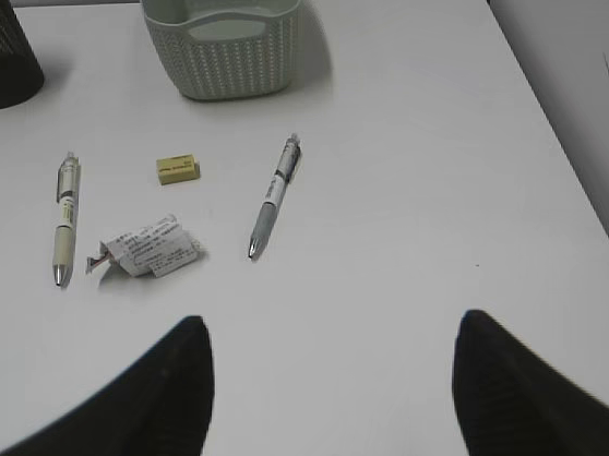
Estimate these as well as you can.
The straight-line distance between the gripper tips and the yellow eraser located at (176, 169) is 15.0 in.
From the look of it, the pen located at (291, 152) is 19.0 in from the camera.
Measured left/right from the fingertips, the pen located at (291, 152) sits 1.3 in to the left.
